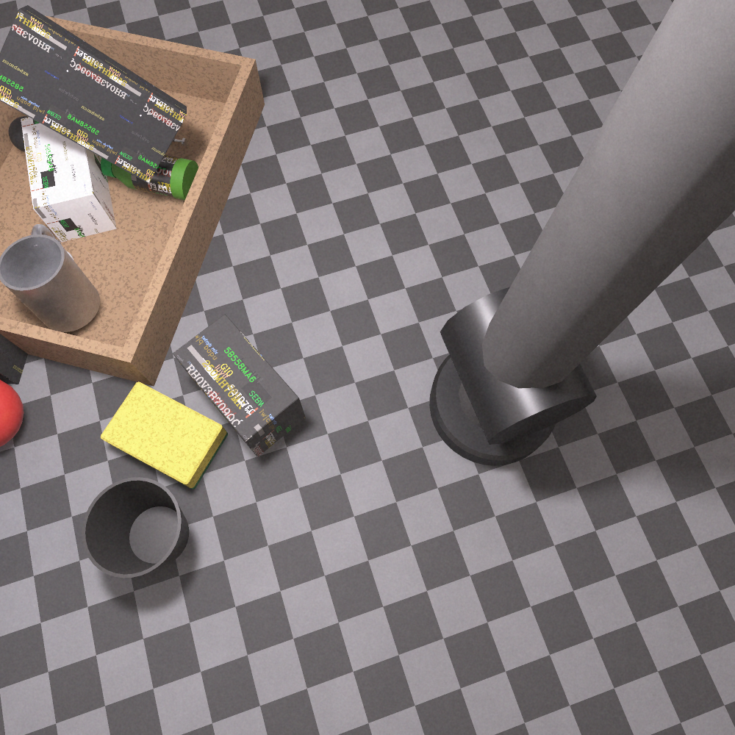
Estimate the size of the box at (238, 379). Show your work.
Physical span: about 13.4 cm
Opposite edges: (200, 333), (284, 434)
Span in the image = sqrt((284 - 200)^2 + (434 - 333)^2) = 131 px
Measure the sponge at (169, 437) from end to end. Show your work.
Physical span: about 11.0 cm
Opposite edges: (118, 409), (212, 460)
Span in the image = sqrt((212 - 118)^2 + (460 - 409)^2) = 107 px
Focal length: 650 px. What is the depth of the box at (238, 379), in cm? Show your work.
Distance = focal length * physical span / span in the image = 650 * 13.4 / 131 = 66.5 cm
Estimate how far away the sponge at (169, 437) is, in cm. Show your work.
Distance = focal length * physical span / span in the image = 650 * 11.0 / 107 = 66.8 cm
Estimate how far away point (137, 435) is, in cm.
66.0
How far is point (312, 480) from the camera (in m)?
0.677
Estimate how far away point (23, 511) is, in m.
0.666
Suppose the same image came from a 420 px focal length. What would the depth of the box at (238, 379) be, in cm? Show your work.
Distance = focal length * physical span / span in the image = 420 * 13.4 / 131 = 43.0 cm
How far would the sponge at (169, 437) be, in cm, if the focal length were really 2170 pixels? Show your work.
Distance = focal length * physical span / span in the image = 2170 * 11.0 / 107 = 223.1 cm
